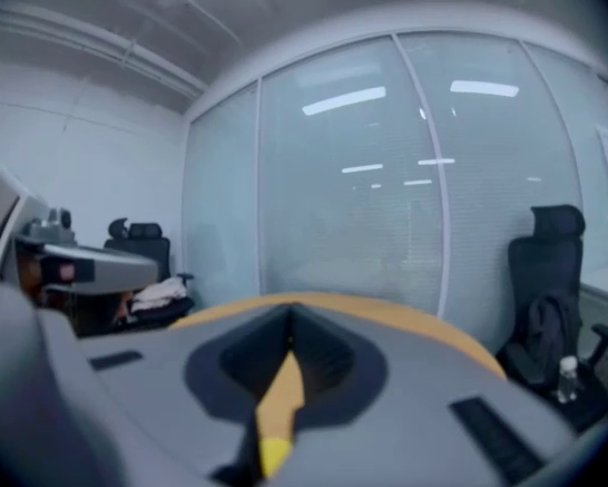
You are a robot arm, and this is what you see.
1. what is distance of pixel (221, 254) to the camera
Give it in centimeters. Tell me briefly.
In camera coordinates, pixel (221, 254) has a depth of 131.9 centimeters.
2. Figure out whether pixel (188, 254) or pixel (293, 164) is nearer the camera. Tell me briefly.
Out of pixel (293, 164) and pixel (188, 254), closest to the camera is pixel (293, 164).
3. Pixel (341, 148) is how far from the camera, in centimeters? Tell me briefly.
Relative to the camera, pixel (341, 148) sits at a depth of 84.1 centimeters.
